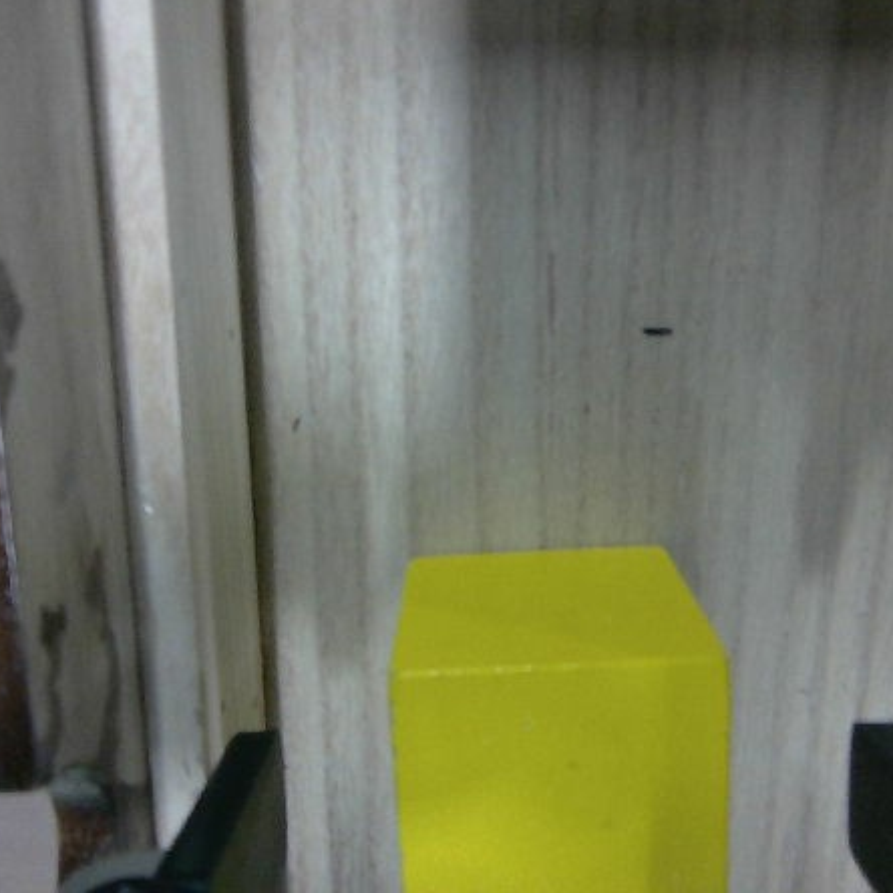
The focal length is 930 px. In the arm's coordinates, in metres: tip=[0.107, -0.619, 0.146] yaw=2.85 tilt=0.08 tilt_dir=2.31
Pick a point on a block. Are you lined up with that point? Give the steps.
Block: at (562, 723)
Spot straight below the gripper: (560, 748)
Offset right in the image ≈ -0.003 m
Offset up in the image ≈ 0.017 m
Image right, in the arm's axes = (cos(yaw), sin(yaw)) = (cos(2.85), sin(2.85)) = (-0.958, 0.287)
Image up, in the arm's axes = (-sin(yaw), cos(yaw)) = (-0.287, -0.958)
Move = offset right × image right + offset up × image up = -0.003 × (-0.958, 0.287) + 0.017 × (-0.287, -0.958) = (-0.002, -0.017) m
Target = tip + move = (0.107, -0.619) + (-0.002, -0.017) = (0.105, -0.636) m
Distance to move = √((-0.002)² + (-0.017)²) = 0.017 m
Lined up (within 0.02 m)? 0.017 < 0.02, so yes
